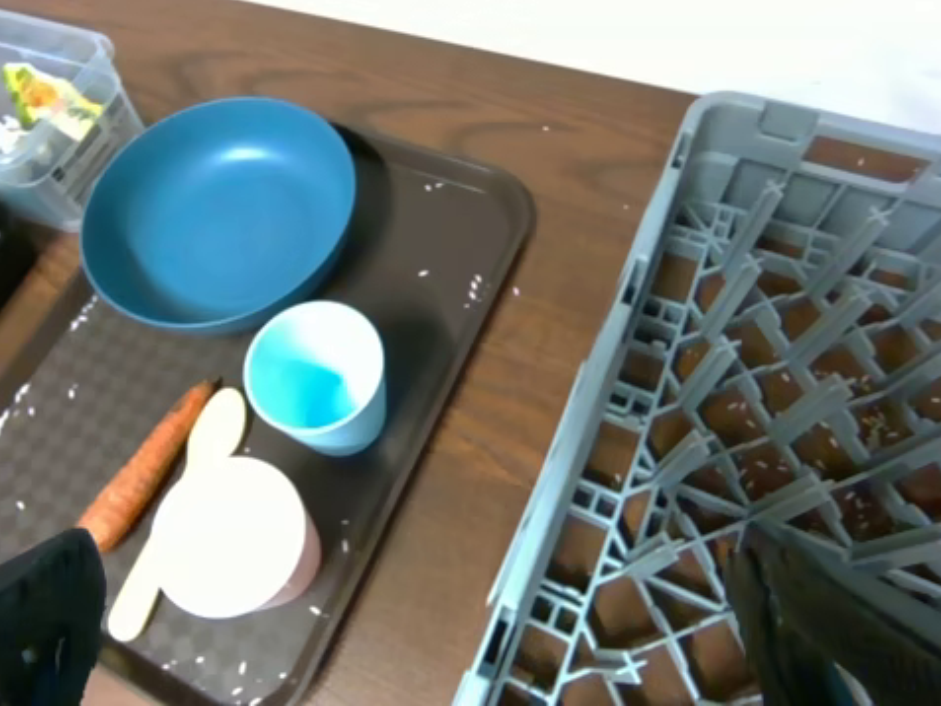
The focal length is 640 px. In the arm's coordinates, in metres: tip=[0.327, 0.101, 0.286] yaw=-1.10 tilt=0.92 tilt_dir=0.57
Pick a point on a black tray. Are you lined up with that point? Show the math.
Black tray: pixel (442, 215)
Where the gripper would land, going straight down: (472, 659)
Offset right in the image ≈ -0.010 m
Offset up in the image ≈ 0.299 m
Image right, in the arm's axes = (cos(yaw), sin(yaw)) = (cos(-1.10), sin(-1.10)) = (0.454, -0.891)
Image up, in the arm's axes = (-sin(yaw), cos(yaw)) = (0.891, 0.454)
Move = offset right * image right + offset up * image up = -0.010 * (0.454, -0.891) + 0.299 * (0.891, 0.454) = (0.262, 0.145) m
New position = tip + move = (0.327, 0.101) + (0.262, 0.145) = (0.589, 0.246) m
Length of the move = sqrt(0.262^2 + 0.145^2) = 0.299 m
Lined up (within 0.02 m)? 0.299 >= 0.02, so no
